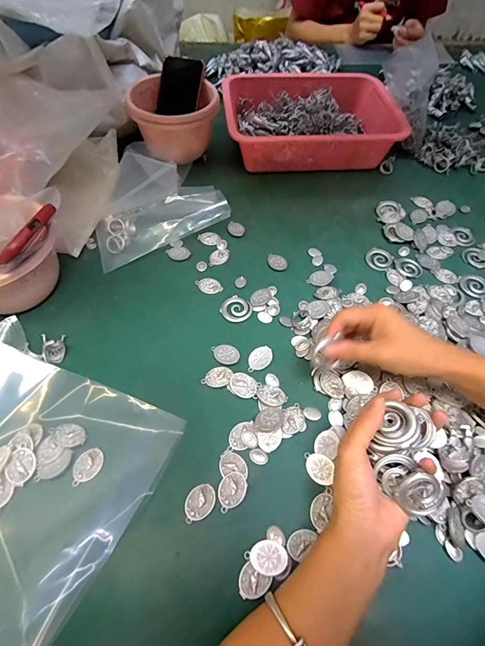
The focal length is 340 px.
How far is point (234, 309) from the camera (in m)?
0.449
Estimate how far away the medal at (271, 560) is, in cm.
30.1
